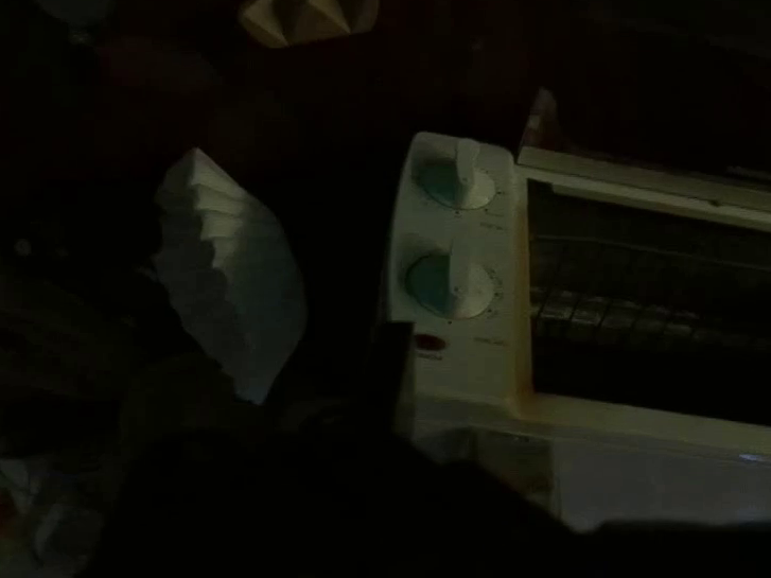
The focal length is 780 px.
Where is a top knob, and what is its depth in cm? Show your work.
Position in the image: (460, 186)
Edge pixels: (447, 161), (483, 206)
Size in the image = √((483 - 447)² + (206 - 161)²) = 58 px
Real size ≈ 3.3 cm
Distance from the camera = focal length · real size / size in the image = 780 · 3.3 / 58 = 44.4 cm
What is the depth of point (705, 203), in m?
0.472
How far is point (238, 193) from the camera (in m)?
0.484
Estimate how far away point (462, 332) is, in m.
0.355
